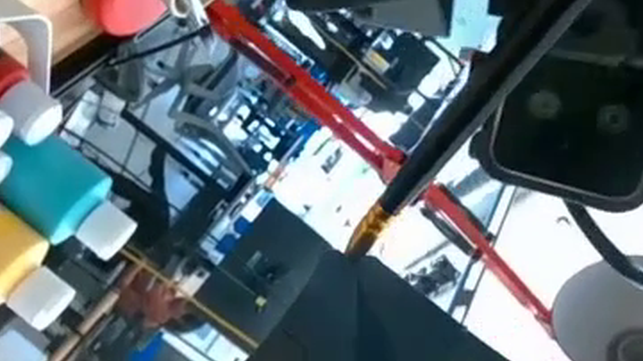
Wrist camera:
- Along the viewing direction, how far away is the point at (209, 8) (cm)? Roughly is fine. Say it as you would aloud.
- Forty-nine centimetres
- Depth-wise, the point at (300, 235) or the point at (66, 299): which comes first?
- The point at (66, 299)
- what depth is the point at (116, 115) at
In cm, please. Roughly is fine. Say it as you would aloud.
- Three hundred centimetres
